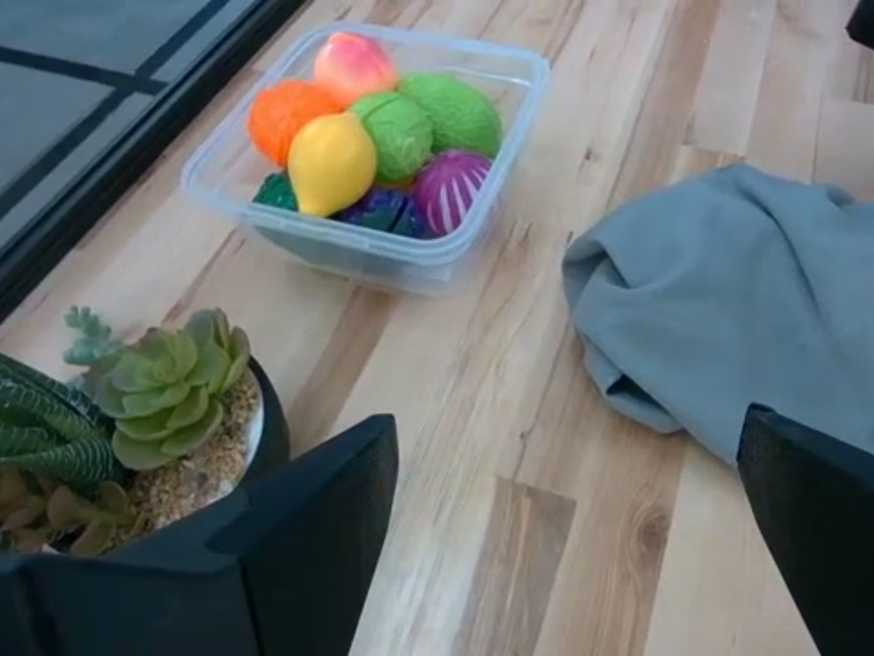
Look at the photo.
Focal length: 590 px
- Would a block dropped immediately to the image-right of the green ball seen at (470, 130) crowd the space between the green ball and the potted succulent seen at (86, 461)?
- no
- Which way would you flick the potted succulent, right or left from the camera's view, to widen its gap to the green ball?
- left
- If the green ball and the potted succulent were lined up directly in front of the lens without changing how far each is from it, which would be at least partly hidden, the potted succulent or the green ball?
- the green ball
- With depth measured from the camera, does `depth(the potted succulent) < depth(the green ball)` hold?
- yes
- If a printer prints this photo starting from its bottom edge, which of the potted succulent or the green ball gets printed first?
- the potted succulent
